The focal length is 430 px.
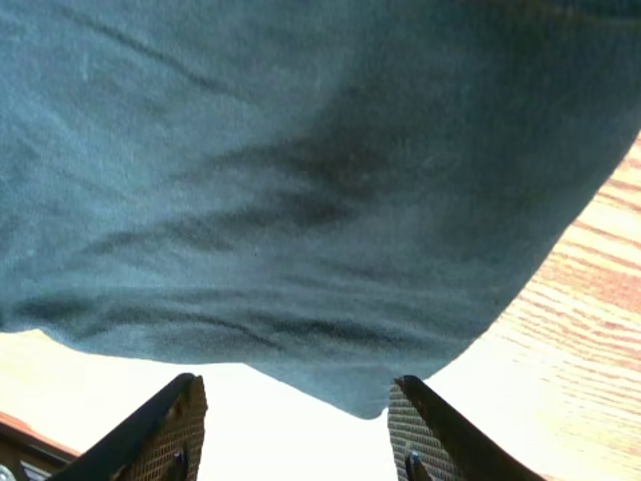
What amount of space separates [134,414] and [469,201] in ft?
0.36

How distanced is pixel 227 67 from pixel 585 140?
0.344 feet

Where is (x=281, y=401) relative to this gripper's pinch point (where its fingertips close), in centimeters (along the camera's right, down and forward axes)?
(-1.5, 5.0, 13.3)

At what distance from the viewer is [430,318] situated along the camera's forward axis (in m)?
0.17

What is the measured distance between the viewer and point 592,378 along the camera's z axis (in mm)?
165

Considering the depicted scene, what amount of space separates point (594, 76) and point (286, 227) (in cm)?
10.0

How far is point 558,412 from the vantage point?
17.9cm

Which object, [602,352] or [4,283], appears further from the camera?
[4,283]

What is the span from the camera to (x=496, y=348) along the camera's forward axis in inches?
6.66

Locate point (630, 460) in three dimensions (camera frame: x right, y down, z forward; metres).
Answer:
(0.126, 0.089, 0.182)

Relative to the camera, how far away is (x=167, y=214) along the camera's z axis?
0.17 metres

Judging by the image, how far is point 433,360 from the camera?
17.7 centimetres

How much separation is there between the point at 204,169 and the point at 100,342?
126 mm

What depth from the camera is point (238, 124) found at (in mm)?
144

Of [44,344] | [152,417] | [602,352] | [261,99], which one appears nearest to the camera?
[152,417]

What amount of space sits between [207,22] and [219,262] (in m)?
0.09

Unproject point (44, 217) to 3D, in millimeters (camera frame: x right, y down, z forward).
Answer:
(-127, -11, 191)

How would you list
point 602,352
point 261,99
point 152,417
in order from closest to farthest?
point 152,417
point 261,99
point 602,352

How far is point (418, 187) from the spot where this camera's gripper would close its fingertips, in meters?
0.08

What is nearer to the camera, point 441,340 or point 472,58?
point 472,58

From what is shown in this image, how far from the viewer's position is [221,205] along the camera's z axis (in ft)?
0.53

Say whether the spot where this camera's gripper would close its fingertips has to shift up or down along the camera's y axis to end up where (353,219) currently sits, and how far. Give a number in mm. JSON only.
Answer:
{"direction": "up", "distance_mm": 42}

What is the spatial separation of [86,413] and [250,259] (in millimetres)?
229

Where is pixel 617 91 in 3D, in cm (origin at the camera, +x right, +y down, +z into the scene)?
(7.4, -3.7, 11.2)

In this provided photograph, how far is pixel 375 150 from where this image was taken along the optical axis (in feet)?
0.45

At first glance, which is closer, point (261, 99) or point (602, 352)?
point (261, 99)

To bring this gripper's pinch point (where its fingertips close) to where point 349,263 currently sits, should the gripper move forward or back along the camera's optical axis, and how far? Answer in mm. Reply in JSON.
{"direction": "forward", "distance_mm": 64}
